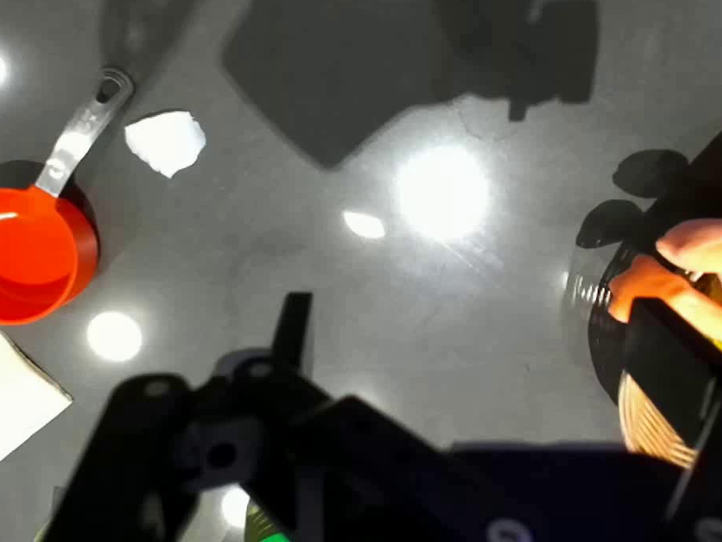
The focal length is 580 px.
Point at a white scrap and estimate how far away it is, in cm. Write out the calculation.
Pixel: (167, 141)
Endpoints: (138, 157), (199, 122)
Span in the image = sqrt((199 - 138)^2 + (157 - 122)^2) = 70 px
Real span: about 4.2 cm
Distance from the camera = focal length * real span / span in the image = 580 * 4.2 / 70 = 34.8 cm
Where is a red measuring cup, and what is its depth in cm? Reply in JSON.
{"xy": [16, 256], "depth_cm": 36.0}
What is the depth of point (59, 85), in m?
0.324
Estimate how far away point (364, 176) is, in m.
0.327
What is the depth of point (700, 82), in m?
0.297
